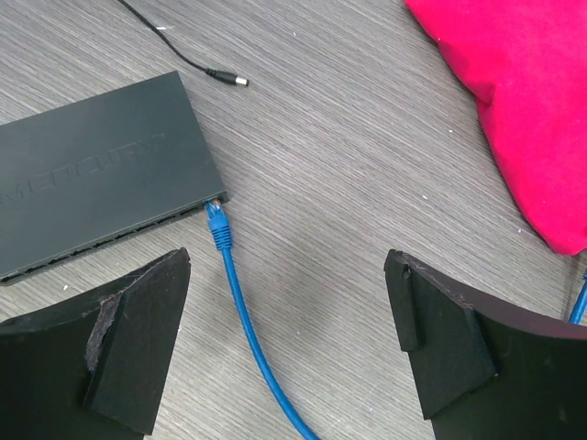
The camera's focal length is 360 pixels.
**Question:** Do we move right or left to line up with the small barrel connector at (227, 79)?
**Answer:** Left.

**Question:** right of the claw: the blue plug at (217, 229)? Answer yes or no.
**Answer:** No.

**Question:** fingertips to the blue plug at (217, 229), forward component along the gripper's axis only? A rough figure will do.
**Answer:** 7 centimetres.

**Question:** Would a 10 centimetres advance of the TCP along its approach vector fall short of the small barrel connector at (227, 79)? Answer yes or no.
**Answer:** Yes.

